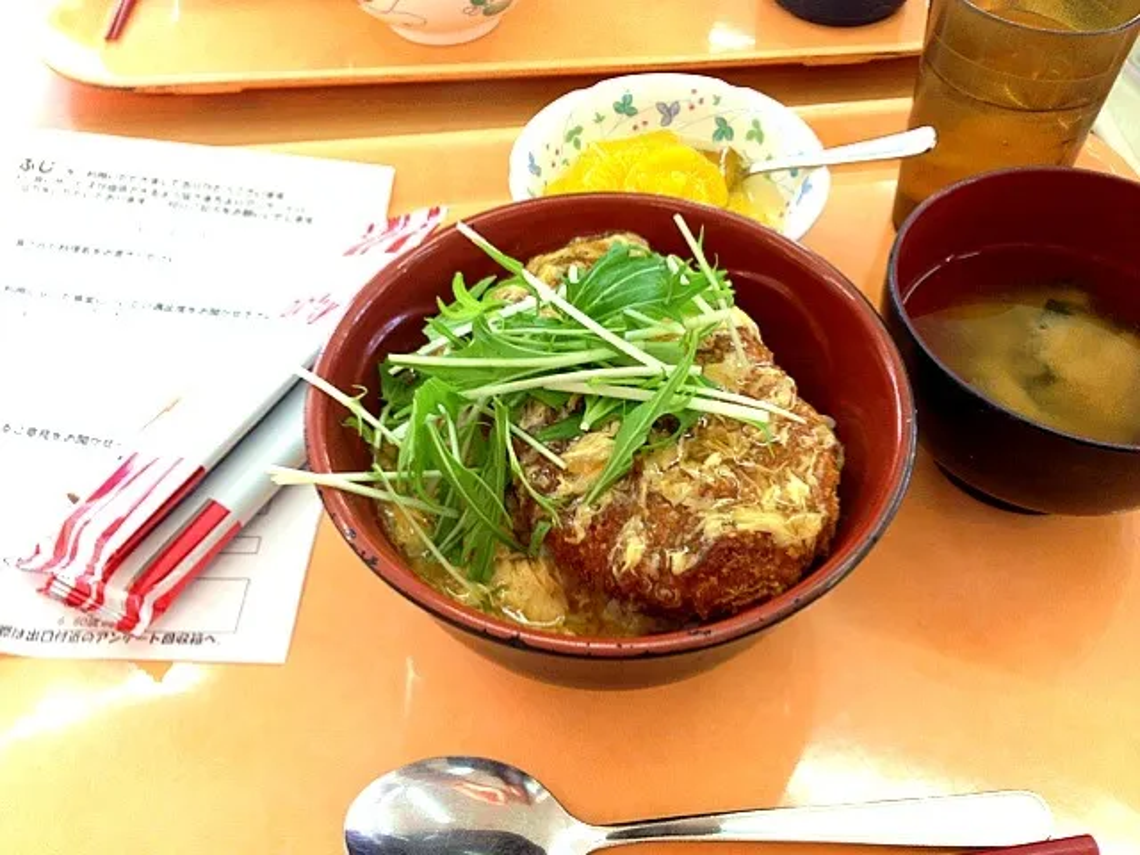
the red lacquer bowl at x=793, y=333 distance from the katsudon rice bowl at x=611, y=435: 0.076 m
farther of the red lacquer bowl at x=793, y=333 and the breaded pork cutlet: the red lacquer bowl
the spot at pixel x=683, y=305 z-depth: 0.359 m
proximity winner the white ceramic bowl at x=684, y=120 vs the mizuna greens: the mizuna greens
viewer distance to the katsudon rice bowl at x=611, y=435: 0.345 m
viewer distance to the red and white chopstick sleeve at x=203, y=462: 0.392 m
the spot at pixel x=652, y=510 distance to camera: 0.335 m
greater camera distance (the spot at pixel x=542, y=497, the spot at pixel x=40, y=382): the spot at pixel x=40, y=382
